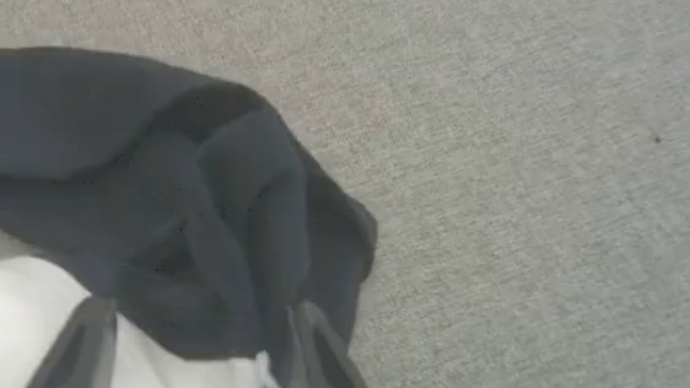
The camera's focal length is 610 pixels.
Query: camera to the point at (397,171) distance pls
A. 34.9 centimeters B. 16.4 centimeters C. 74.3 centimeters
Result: B. 16.4 centimeters
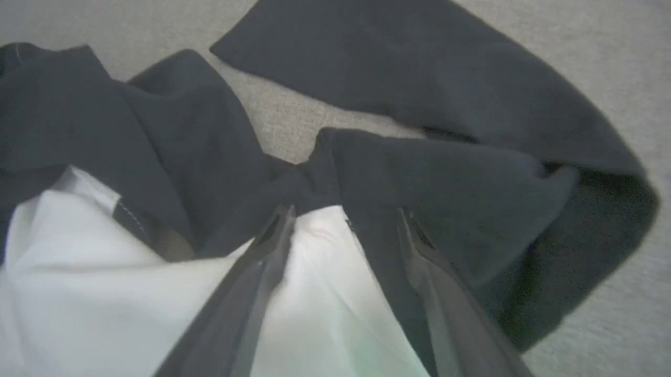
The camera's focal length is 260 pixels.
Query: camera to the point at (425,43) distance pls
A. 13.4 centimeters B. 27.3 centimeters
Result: A. 13.4 centimeters
